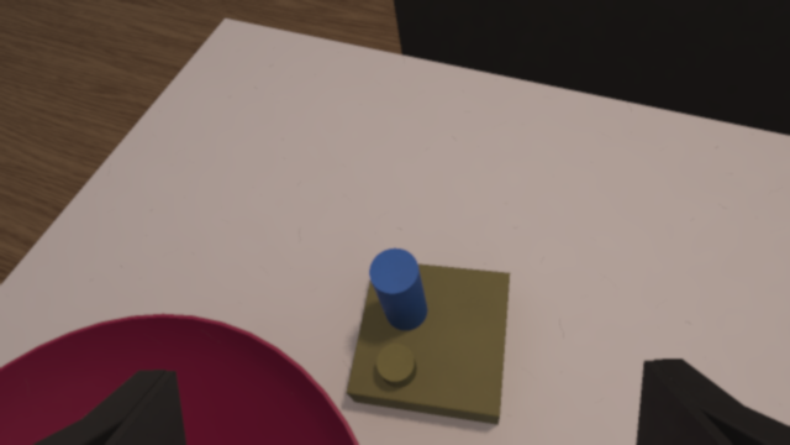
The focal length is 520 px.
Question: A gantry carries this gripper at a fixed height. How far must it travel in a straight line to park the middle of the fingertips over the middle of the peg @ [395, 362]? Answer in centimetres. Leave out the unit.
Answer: 5.2

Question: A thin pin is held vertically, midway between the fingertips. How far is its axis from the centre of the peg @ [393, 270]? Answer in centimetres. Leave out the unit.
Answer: 7.9

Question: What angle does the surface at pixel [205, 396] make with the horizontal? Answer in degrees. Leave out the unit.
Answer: 55

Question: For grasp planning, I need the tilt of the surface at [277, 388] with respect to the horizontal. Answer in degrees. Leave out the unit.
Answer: 61

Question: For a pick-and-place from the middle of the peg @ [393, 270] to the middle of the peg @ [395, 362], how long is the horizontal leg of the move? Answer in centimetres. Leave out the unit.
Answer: 3.0

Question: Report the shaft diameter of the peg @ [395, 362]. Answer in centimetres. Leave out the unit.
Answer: 1.8

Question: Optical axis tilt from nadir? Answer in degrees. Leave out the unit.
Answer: 32

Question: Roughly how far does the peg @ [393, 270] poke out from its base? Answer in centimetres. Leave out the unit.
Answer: 4.8

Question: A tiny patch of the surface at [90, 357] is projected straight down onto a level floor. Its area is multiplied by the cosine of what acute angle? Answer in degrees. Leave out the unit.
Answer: 65

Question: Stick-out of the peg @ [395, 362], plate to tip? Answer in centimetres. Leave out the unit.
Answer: 1.2

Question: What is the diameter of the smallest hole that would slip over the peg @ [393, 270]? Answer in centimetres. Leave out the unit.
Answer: 2.2

